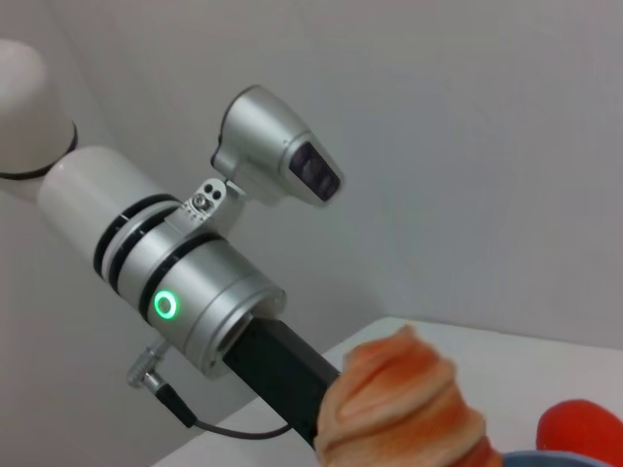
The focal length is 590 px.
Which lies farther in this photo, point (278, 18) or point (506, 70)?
point (278, 18)

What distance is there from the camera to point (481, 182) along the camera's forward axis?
56.2 centimetres

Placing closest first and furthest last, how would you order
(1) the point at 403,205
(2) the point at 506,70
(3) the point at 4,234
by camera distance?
(2) the point at 506,70
(1) the point at 403,205
(3) the point at 4,234

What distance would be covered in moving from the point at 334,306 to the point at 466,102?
442mm

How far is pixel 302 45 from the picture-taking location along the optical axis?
26.35 inches

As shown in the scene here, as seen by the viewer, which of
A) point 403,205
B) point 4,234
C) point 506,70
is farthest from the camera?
point 4,234

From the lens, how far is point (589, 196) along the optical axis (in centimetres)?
47.6

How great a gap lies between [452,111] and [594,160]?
139 millimetres

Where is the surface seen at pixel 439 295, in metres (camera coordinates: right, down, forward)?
(0.142, 0.071, 0.689)

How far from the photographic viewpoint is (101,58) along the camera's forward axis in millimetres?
1108

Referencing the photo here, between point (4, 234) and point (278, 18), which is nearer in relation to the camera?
point (278, 18)

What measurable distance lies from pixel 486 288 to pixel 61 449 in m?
0.986

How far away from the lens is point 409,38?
1.802ft

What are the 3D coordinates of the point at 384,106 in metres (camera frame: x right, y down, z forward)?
(0.069, -0.134, 0.616)

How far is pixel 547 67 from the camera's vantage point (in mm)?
456

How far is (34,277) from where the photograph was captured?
109.2 cm

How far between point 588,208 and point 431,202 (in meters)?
0.176

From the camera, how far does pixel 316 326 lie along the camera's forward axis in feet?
3.164

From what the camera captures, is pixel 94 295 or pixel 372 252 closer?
pixel 372 252

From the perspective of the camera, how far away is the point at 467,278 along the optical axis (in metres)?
0.638

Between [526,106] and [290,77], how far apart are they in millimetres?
316

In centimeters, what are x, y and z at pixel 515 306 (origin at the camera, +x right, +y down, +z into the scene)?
(19.9, 7.3, 59.8)

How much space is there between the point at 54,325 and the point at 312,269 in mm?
559
